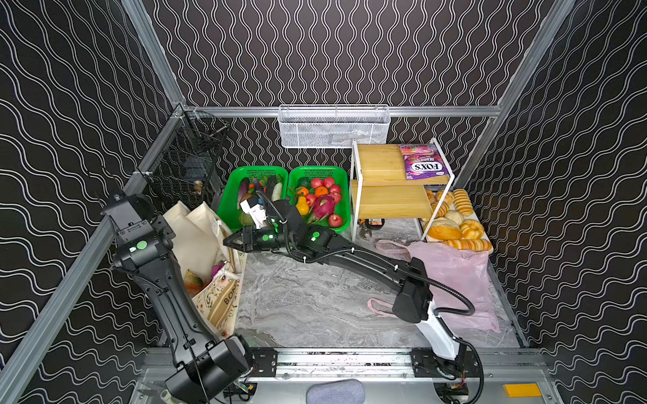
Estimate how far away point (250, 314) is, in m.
0.855
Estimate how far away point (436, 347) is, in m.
0.636
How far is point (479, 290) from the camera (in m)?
0.898
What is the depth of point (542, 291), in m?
0.766
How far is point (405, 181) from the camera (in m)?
0.785
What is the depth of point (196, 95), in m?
0.919
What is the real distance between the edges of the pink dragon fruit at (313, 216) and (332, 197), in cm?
11.4
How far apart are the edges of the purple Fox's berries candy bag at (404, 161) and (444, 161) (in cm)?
12.5
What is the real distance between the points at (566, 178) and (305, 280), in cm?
84.7
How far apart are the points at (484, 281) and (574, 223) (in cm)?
33.6
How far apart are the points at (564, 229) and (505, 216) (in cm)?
23.8
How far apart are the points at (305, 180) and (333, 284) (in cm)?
50.0
